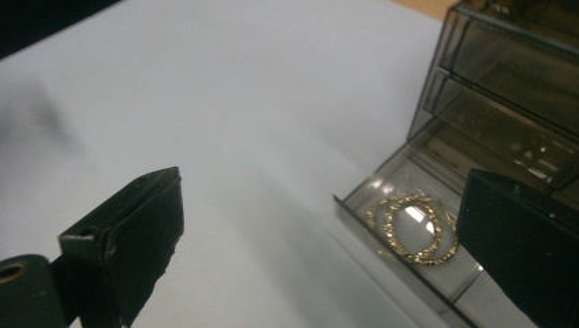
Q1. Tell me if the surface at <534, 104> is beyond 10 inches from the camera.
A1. No.

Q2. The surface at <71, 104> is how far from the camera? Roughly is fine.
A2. 12 inches.

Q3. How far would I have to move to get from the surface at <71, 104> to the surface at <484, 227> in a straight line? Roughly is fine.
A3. 14 inches.

